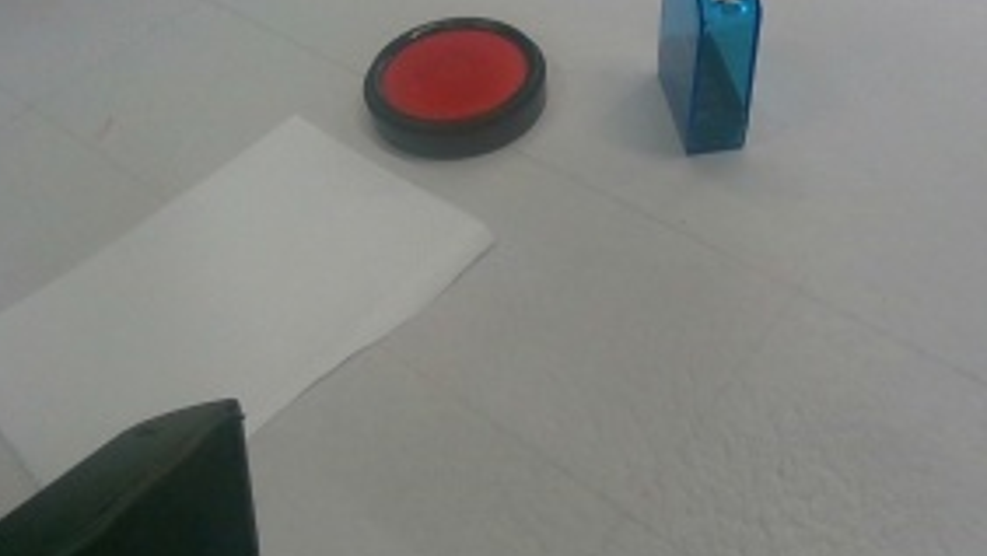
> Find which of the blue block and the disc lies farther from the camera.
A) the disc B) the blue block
A
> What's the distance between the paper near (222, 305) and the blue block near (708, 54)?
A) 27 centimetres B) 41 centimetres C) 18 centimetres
C
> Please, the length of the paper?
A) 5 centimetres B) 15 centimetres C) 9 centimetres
B
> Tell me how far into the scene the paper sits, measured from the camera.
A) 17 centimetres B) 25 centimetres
B
